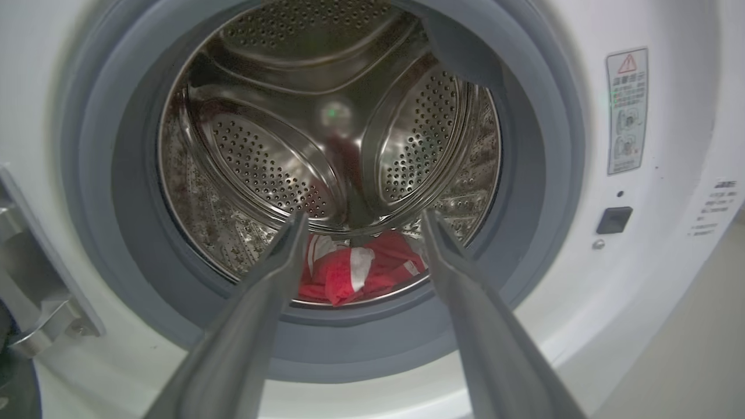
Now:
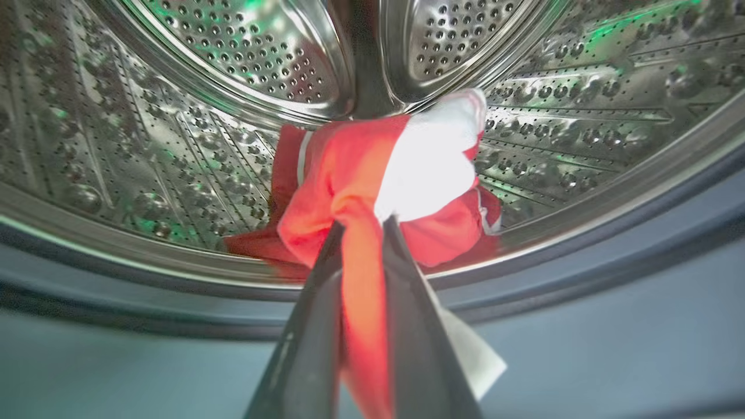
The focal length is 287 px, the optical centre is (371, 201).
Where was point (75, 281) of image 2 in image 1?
[207, 286]
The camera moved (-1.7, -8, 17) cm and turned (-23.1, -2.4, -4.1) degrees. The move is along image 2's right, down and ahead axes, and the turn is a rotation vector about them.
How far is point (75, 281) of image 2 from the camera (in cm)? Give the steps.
Same point in image 1: (207, 286)
Lens distortion: too large to triangulate
Depth: about 12.1 cm
